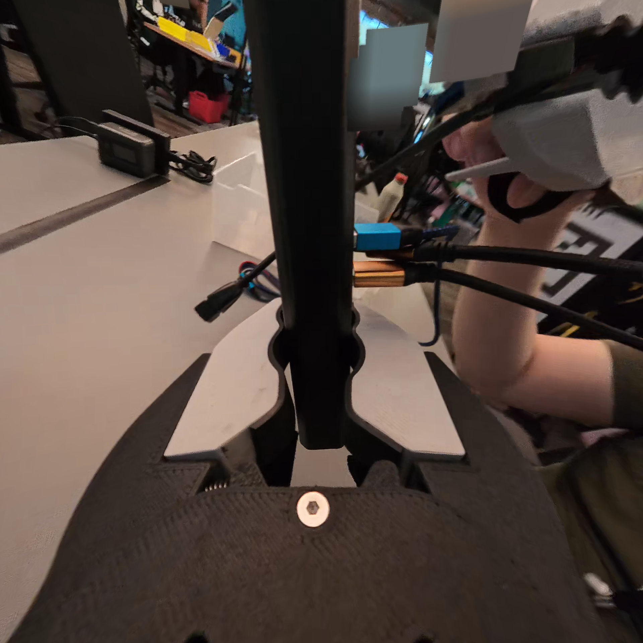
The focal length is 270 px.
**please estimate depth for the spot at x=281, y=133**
roughly 6 cm

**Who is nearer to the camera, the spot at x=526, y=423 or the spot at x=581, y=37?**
the spot at x=581, y=37

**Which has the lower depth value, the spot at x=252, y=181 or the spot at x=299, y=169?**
the spot at x=299, y=169

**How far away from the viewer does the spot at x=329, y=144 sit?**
roughly 6 cm

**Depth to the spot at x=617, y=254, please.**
roughly 57 cm

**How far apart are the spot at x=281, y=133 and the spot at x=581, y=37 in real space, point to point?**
roughly 8 cm

